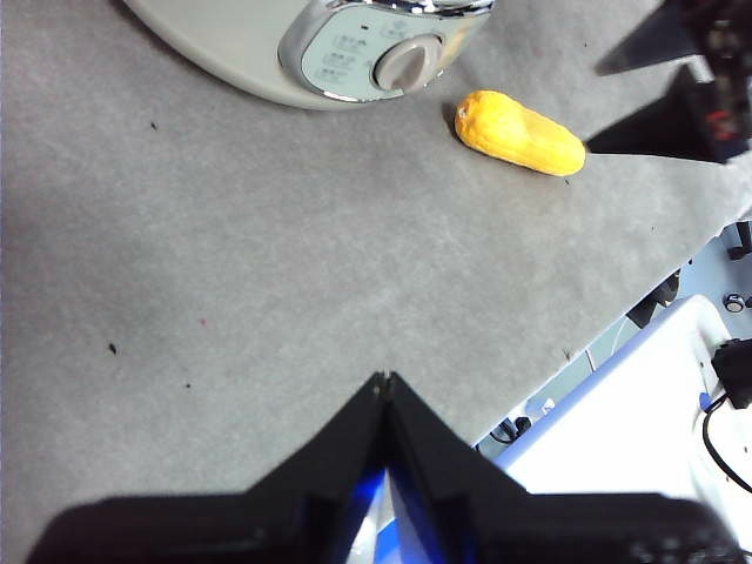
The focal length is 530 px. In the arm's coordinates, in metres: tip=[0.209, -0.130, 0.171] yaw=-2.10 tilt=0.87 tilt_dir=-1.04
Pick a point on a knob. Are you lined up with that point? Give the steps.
Knob: at (408, 65)
Spot straight below the gripper: (218, 441)
Offset right in the image ~ 0.053 m
Offset up in the image ~ 0.182 m
Image right, in the arm's axes = (cos(yaw), sin(yaw)) = (cos(-2.10), sin(-2.10)) = (-0.505, -0.863)
Image up, in the arm's axes = (-sin(yaw), cos(yaw)) = (0.863, -0.505)
Move = offset right * image right + offset up * image up = 0.053 * (-0.505, -0.863) + 0.182 * (0.863, -0.505) = (0.130, -0.138) m
Goal = tip + move = (0.209, -0.130) + (0.130, -0.138) = (0.339, -0.268) m
Length of the move = sqrt(0.130**2 + (-0.138)**2) = 0.190 m
Lined up (within 0.02 m)? 0.190 >= 0.02, so no
